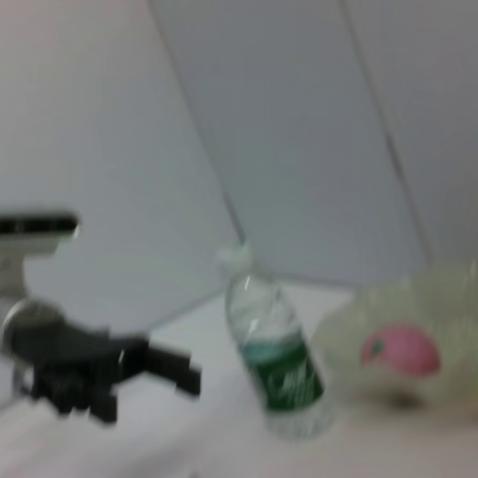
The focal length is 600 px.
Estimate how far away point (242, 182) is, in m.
0.952
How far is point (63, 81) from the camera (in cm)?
91.1
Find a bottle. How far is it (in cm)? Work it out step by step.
Pixel: (264, 326)
Edges: (234, 249), (309, 438)
Span in the image = sqrt((309 - 234)^2 + (438 - 249)^2) = 203 px
Real span: about 17.8 cm
Depth = focal length * real span / span in the image = 600 * 17.8 / 203 = 52.6 cm
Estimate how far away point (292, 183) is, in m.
0.836
